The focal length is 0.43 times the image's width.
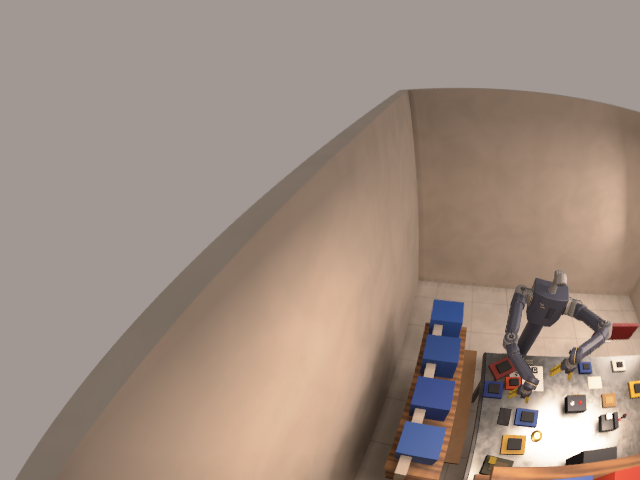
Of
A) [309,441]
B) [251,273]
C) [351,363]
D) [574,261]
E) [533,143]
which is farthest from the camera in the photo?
[574,261]

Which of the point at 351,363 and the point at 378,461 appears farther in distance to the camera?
the point at 378,461

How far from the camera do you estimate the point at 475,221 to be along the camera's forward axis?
282.7cm

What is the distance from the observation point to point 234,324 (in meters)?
0.519

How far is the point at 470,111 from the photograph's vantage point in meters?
2.168

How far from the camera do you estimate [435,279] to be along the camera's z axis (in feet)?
11.747

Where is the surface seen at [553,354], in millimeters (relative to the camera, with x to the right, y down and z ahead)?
(2698, 1323, 2134)

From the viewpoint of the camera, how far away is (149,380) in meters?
0.335

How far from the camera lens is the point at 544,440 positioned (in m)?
1.020

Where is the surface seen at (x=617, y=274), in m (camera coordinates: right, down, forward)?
(4.087, 0.474, 2.105)

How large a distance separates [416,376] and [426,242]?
2.083 meters

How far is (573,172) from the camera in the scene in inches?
75.86

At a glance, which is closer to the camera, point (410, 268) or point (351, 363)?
point (351, 363)

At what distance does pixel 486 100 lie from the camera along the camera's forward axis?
2.027m

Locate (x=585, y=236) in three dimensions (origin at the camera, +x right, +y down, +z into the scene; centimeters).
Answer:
(320.3, -4.2, 218.0)

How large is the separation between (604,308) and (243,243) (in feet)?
14.808

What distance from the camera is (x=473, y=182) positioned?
2.581 metres

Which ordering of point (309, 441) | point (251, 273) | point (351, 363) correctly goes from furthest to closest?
point (351, 363)
point (309, 441)
point (251, 273)

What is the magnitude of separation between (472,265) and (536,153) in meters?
1.665

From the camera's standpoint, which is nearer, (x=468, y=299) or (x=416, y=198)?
(x=416, y=198)

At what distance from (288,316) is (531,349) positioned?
3183mm

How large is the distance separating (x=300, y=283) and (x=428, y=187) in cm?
256.4

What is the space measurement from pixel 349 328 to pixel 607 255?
3696 mm
